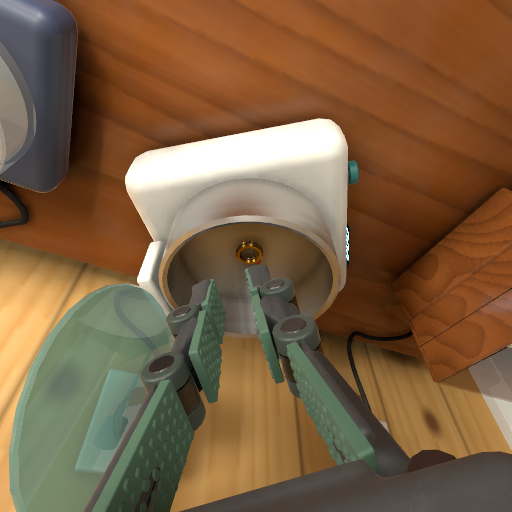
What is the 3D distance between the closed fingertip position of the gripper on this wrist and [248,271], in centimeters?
2.1

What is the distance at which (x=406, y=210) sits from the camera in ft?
1.019

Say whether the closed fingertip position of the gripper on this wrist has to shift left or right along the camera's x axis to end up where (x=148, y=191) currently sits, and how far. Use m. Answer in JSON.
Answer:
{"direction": "left", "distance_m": 0.069}

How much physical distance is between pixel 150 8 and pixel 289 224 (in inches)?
6.52

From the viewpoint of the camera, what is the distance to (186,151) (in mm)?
234

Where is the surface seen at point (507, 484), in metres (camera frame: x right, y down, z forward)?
(0.028, 0.025, 0.035)

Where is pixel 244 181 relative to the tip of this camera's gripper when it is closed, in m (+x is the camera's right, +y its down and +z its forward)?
(0.003, -0.080, 0.053)

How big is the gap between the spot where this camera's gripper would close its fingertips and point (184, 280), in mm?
117

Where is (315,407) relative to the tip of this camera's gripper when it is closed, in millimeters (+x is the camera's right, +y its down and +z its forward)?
(27, 15, -81)

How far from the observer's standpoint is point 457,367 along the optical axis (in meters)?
0.274

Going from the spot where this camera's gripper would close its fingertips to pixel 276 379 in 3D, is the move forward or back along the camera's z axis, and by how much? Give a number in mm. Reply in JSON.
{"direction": "back", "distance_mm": 48}

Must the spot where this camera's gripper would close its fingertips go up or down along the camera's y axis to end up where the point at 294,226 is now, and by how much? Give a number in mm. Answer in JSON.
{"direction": "up", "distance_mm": 46}

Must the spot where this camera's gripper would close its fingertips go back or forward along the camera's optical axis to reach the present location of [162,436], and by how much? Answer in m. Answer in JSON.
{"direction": "back", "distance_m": 0.079}

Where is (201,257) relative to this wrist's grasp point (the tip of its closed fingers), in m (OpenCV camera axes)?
(-0.036, -0.026, 0.104)

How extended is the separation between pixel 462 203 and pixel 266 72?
224 millimetres

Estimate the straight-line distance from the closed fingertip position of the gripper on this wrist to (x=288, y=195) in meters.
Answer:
0.092

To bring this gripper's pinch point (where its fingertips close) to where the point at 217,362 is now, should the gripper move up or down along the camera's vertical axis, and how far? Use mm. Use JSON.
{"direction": "down", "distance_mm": 19}

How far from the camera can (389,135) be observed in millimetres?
259

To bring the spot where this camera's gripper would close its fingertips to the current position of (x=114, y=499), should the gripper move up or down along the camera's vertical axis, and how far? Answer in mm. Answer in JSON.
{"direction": "down", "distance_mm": 26}

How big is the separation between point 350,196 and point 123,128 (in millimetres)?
208
